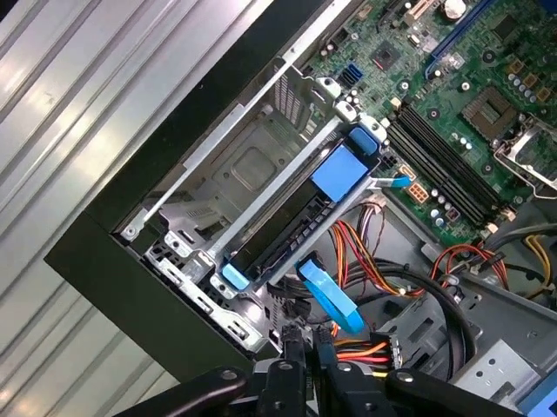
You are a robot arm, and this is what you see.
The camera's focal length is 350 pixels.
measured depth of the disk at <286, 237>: 20.1 centimetres
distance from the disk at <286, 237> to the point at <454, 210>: 21.2 centimetres
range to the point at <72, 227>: 18.0 centimetres
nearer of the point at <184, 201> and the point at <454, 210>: The point at <184, 201>
